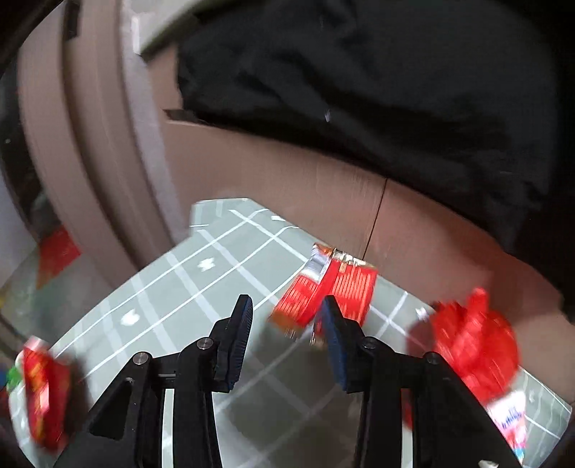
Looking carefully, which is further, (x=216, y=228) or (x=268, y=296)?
(x=216, y=228)

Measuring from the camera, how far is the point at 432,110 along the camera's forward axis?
0.08 meters

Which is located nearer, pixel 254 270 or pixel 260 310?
pixel 260 310

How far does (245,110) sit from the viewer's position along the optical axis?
0.18 metres

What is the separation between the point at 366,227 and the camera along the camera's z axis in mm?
183

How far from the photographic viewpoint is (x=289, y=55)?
0.382 feet

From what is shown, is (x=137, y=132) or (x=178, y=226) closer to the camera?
(x=137, y=132)

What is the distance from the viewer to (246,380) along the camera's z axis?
12.8cm

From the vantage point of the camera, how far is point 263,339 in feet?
0.49

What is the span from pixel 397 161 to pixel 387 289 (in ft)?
0.35

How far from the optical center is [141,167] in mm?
424

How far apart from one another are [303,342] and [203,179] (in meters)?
0.32

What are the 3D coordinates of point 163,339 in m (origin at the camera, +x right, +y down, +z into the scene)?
(-0.099, 0.076, 0.145)

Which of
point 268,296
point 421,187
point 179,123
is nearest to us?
point 421,187

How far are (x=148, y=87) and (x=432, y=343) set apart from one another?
62.8 cm

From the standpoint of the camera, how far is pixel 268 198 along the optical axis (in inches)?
10.17

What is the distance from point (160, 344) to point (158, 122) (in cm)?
46.4

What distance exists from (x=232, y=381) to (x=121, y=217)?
60.5 centimetres

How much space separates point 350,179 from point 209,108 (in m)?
0.19

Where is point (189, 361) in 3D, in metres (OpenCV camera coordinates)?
(-0.034, 0.041, 0.064)

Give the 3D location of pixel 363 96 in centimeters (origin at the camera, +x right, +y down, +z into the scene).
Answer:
(4.7, -8.9, 10.6)

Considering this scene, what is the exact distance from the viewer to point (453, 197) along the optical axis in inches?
4.29

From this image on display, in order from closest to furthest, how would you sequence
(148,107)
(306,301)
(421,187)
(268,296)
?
(421,187)
(306,301)
(268,296)
(148,107)
